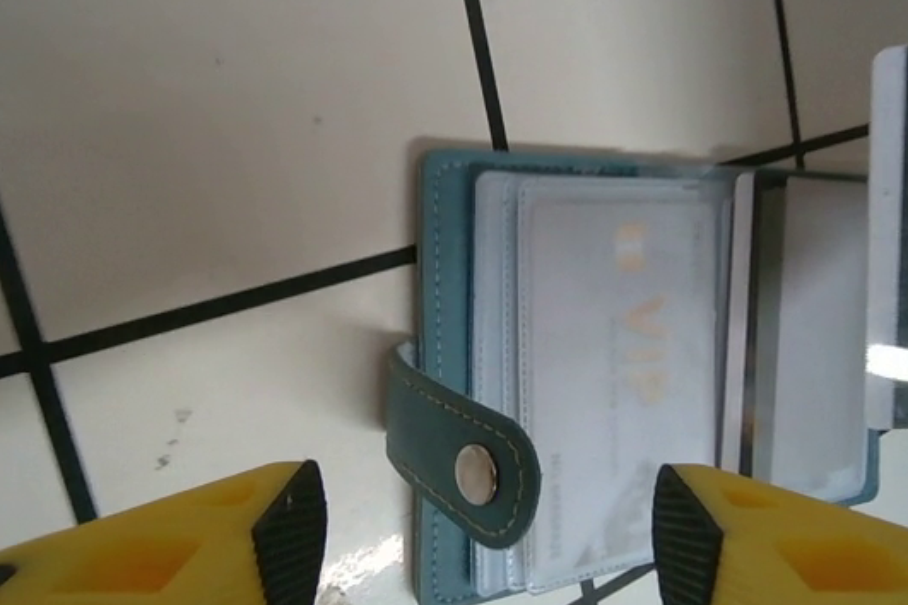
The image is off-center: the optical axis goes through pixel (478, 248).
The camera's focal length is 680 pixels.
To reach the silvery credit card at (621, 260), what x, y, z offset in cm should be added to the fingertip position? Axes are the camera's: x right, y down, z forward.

(3.3, -3.1, 6.9)

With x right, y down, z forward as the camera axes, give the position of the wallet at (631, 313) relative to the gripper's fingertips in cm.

(3.6, -1.8, 7.1)

